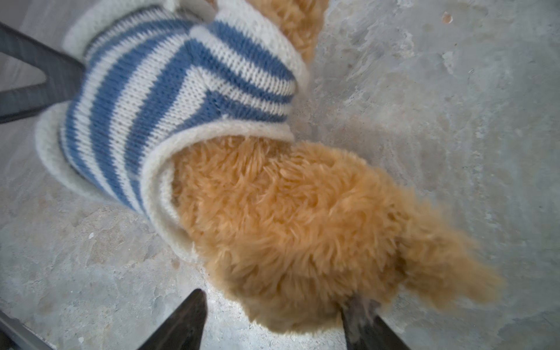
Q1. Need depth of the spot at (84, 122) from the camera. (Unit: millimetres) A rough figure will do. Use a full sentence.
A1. The spot at (84, 122) sits 88 mm from the camera.

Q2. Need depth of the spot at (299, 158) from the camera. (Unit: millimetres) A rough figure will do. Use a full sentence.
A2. The spot at (299, 158) sits 93 mm from the camera.

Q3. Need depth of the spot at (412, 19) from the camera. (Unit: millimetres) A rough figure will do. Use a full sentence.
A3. The spot at (412, 19) sits 186 mm from the camera.

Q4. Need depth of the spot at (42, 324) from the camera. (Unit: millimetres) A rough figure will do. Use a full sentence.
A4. The spot at (42, 324) sits 252 mm from the camera.

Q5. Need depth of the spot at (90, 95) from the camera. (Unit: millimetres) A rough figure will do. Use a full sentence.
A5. The spot at (90, 95) sits 88 mm from the camera.

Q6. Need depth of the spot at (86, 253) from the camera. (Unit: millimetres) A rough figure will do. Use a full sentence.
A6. The spot at (86, 253) sits 251 mm from the camera.

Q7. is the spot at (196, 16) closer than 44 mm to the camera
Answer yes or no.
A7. no

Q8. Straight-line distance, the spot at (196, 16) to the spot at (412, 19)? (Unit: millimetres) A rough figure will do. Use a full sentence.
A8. The distance separating the spot at (196, 16) and the spot at (412, 19) is roughly 202 mm.

